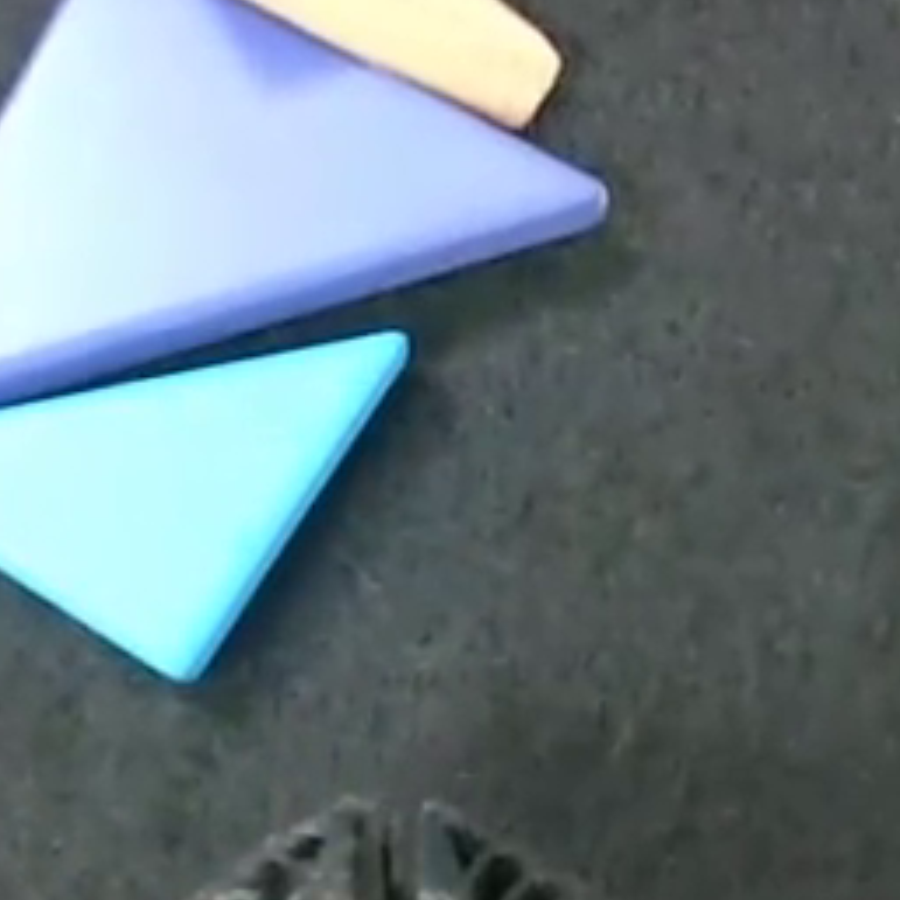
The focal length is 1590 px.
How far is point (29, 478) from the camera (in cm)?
13.4
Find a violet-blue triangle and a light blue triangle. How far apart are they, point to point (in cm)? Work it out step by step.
Violet-blue triangle: at (204, 194), depth ≈ 13.6 cm
Light blue triangle: at (155, 488), depth ≈ 13.5 cm
Difference across the image ≈ 2.6 cm
Depth difference = 13.6 - 13.5 = 0.1 cm
Straight-line distance = √(difference across the image² + depth difference²) = √(2.6² + 0.1²) = 2.6 cm
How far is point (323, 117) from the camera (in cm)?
13.7
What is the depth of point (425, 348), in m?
0.144
